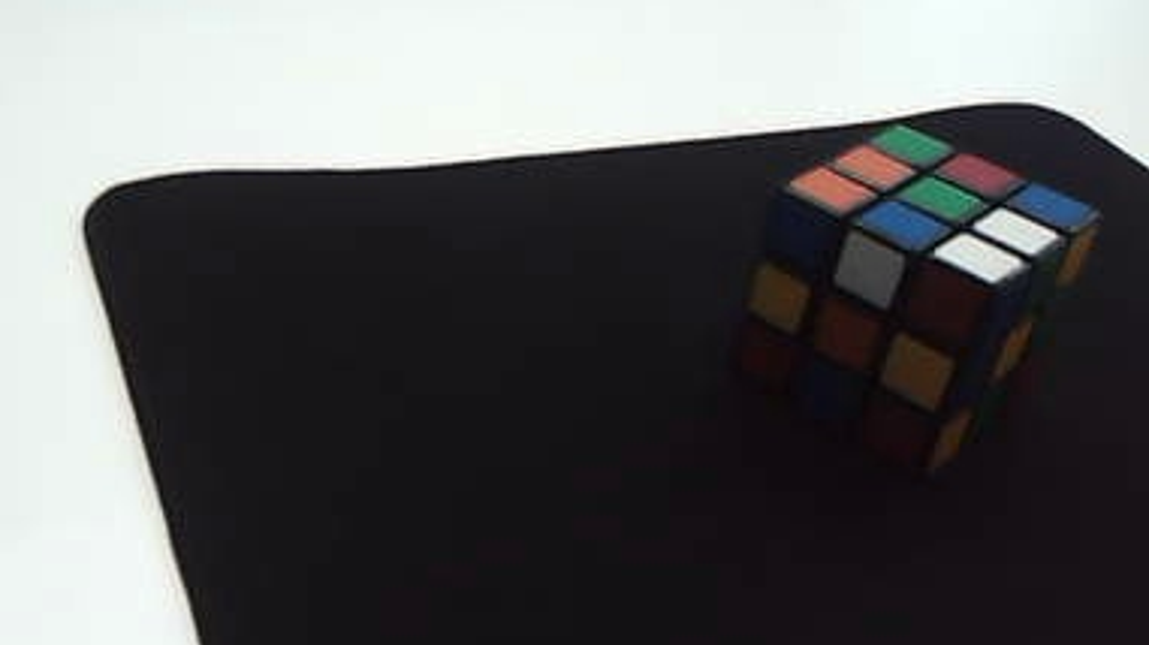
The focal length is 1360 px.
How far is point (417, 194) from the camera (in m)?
0.419
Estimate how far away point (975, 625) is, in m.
0.292
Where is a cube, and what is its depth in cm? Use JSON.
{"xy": [915, 269], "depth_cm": 30.8}
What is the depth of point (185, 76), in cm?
47.4
